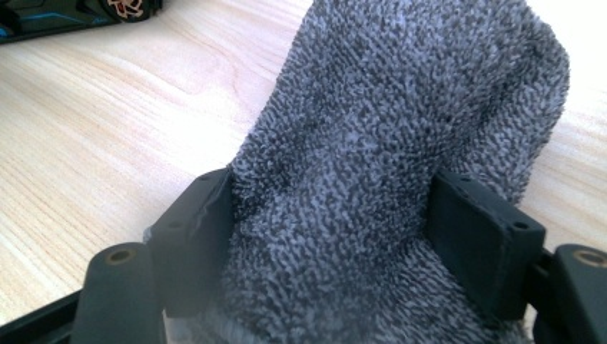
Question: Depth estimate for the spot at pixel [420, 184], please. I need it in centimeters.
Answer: 8.7cm.

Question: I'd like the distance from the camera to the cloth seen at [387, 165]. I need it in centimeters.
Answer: 8.6cm.

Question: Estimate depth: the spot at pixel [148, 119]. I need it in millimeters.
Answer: 139mm.

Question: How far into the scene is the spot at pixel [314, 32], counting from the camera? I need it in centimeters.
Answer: 10.2cm.

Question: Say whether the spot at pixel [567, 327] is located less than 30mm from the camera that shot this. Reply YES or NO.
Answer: NO.

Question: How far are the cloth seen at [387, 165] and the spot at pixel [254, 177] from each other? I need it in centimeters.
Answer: 3.9cm.

